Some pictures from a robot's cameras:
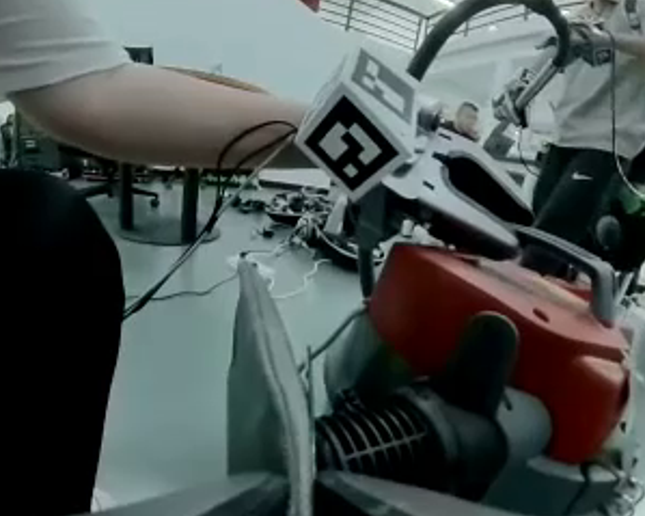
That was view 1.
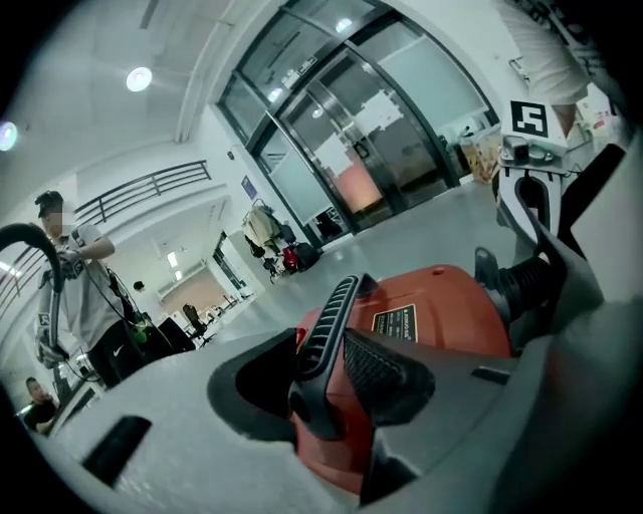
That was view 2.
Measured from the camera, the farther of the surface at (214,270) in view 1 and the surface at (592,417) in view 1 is the surface at (214,270) in view 1.
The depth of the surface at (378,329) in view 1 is 23.4 cm.
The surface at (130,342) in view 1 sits 76.9 cm from the camera.
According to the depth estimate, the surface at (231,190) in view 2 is 315.6 cm from the camera.
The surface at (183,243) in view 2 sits 386.1 cm from the camera.
